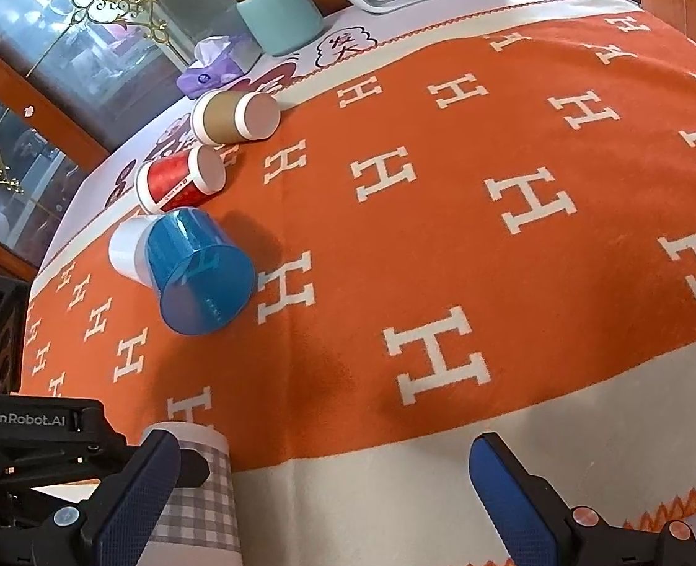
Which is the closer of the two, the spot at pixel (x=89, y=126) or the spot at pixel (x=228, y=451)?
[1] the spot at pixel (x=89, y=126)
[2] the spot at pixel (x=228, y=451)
[2] the spot at pixel (x=228, y=451)
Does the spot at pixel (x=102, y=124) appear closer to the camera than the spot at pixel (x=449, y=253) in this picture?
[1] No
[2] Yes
[1] No
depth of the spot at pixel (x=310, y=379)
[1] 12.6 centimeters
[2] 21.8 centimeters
[2] 21.8 centimeters
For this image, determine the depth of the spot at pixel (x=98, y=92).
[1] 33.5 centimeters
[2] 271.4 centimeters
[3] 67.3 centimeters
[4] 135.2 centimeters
[3] 67.3 centimeters
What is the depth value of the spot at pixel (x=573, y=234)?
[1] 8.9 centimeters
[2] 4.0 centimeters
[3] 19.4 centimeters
[3] 19.4 centimeters
